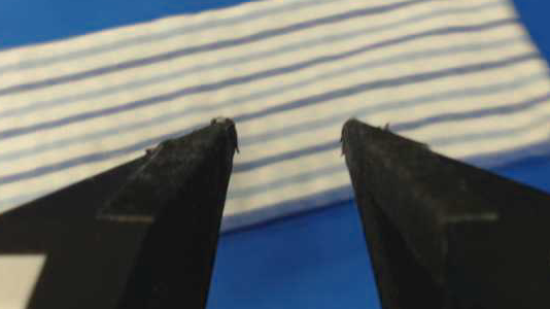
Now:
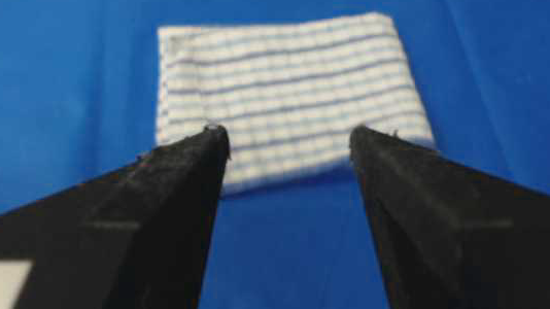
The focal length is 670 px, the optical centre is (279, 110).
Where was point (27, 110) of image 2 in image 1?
out of view
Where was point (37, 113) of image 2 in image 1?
out of view
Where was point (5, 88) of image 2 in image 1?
out of view
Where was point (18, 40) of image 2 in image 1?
out of view
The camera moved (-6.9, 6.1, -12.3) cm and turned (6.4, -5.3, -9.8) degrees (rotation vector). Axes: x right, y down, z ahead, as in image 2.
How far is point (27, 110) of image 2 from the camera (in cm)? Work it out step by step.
Same point in image 1: out of view, so can't triangulate
Depth by eye ≈ 46.7 cm
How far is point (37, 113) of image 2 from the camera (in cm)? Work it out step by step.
Same point in image 1: out of view, so can't triangulate
Depth by eye ≈ 46.6 cm
